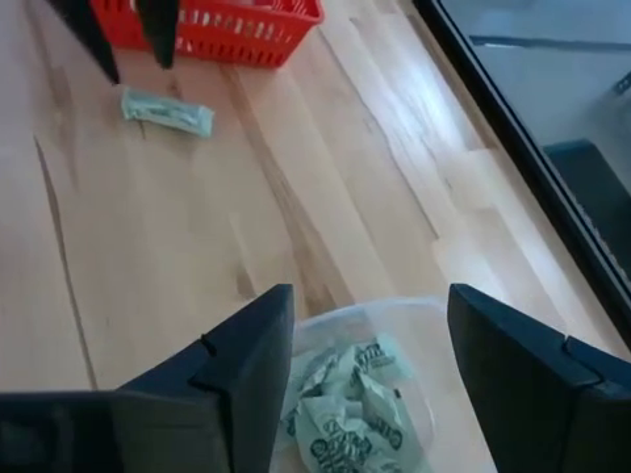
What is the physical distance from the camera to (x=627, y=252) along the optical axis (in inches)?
67.79

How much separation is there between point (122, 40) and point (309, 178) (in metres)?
0.15

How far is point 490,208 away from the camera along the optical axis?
344 millimetres

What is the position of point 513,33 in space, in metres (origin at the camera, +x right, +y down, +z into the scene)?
(1.079, -1.107, 2.255)

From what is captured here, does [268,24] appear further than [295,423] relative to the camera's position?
Yes

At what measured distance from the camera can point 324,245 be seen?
0.901 feet

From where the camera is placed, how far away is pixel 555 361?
0.06 meters

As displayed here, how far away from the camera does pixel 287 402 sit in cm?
20.6

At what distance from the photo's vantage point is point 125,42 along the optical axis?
11.26 inches

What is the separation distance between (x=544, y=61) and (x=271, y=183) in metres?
2.51

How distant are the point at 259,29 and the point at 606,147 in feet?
7.65

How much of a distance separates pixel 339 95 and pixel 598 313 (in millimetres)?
273

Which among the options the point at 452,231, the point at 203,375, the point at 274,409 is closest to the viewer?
the point at 203,375

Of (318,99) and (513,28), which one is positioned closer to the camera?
(318,99)

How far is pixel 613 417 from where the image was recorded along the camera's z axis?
50mm

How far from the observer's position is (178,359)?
2.72 inches

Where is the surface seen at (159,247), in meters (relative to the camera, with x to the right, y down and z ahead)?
(-0.084, 0.006, 0.238)
